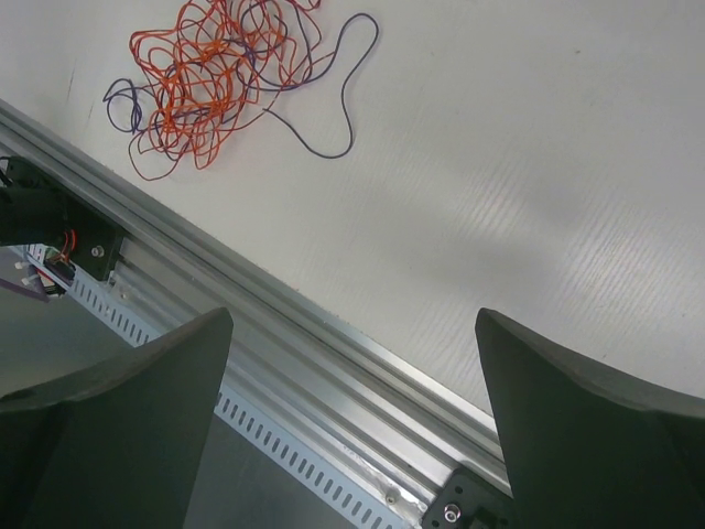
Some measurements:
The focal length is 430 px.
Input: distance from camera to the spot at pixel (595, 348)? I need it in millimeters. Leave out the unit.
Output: 307
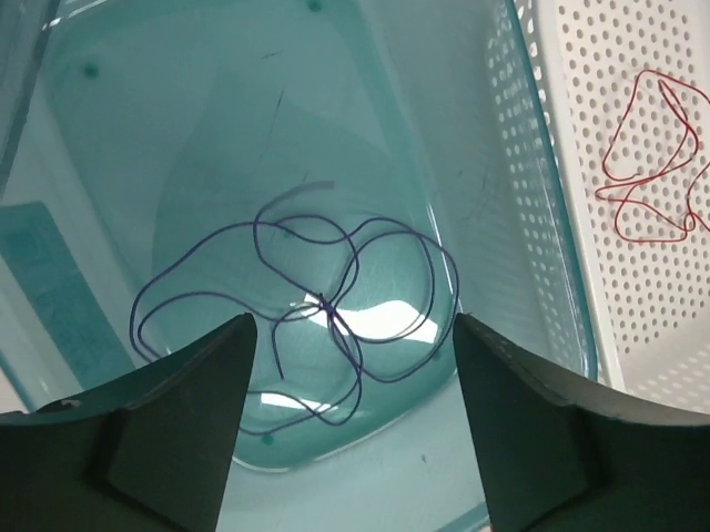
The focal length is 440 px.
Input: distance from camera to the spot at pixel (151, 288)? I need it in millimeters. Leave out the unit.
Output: 254
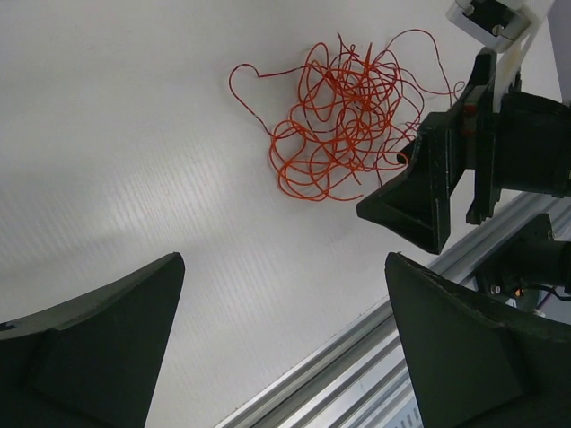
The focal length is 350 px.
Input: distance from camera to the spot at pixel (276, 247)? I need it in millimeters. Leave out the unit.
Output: 315
